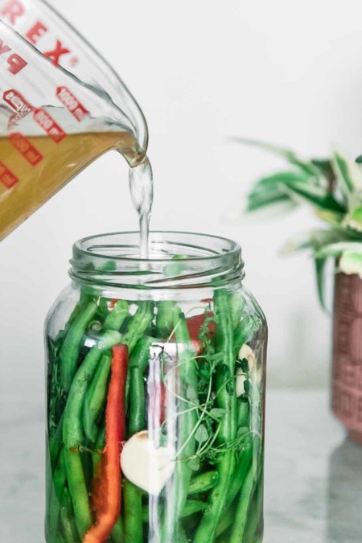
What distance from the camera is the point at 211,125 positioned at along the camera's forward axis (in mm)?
1575

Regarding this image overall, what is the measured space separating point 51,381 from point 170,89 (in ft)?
3.17

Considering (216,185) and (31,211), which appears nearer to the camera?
(31,211)

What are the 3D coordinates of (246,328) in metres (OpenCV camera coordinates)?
(0.04, 0.04, 0.66)

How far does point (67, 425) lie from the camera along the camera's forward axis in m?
0.63

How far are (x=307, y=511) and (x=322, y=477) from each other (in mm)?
80

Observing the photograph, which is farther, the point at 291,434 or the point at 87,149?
the point at 291,434

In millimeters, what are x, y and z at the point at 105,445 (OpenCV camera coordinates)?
(-47, 109, 623)

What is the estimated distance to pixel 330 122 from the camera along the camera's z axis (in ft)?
5.19

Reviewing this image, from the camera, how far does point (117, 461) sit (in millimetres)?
620

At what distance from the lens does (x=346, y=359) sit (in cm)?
97

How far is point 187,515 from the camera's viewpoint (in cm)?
63

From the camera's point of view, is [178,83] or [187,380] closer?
[187,380]

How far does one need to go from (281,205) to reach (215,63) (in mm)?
474

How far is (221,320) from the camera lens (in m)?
0.64

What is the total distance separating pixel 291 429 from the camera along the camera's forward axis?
1043mm

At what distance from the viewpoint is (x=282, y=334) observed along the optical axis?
1.67 meters

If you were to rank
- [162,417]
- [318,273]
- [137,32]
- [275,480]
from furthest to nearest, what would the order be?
[137,32]
[318,273]
[275,480]
[162,417]

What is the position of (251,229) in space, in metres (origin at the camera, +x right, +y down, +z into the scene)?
(0.11, -0.07, 1.62)

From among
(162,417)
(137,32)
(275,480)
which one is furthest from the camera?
(137,32)

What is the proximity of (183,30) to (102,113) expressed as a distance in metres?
0.94

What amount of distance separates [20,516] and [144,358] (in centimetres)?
27

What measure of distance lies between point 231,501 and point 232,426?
5 centimetres
